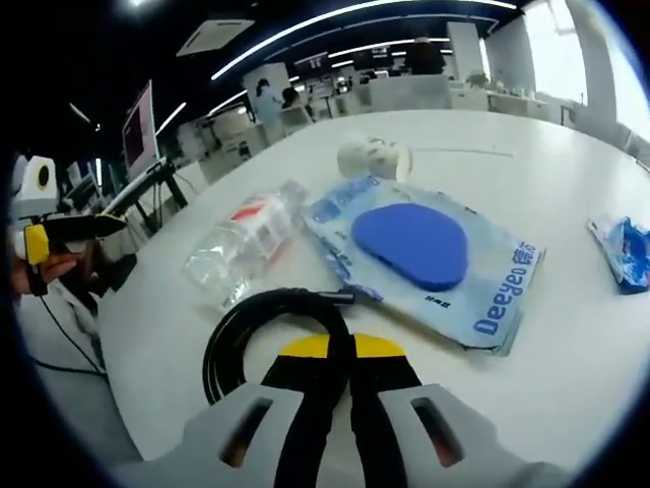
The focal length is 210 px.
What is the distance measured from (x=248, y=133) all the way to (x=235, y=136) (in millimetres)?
506

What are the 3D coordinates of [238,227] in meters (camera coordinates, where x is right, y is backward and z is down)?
(-0.085, -0.172, -0.009)

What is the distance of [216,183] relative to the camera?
557 millimetres

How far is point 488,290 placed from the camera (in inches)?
4.38

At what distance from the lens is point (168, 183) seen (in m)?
0.536

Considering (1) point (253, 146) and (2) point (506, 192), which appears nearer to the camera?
(2) point (506, 192)

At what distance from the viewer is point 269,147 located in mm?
743

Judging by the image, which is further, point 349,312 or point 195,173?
point 195,173

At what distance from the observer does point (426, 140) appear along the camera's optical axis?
396mm

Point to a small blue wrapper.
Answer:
[622,249]

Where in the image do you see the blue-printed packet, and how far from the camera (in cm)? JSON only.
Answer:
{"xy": [490, 280], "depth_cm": 11.6}

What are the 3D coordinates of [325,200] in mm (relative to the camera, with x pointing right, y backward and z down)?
(-12, -230, -40)

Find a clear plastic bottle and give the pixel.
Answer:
(244,241)

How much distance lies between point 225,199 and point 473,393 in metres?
0.479

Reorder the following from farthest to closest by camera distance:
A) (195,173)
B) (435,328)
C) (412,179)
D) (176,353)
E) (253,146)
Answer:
(253,146) > (195,173) > (412,179) > (176,353) > (435,328)

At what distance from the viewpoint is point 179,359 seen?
5.19 inches

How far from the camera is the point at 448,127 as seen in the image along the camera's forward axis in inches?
18.30

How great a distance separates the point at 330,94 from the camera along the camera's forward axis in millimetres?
2906

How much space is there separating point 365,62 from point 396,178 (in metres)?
3.350

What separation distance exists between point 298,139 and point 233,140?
437.0cm
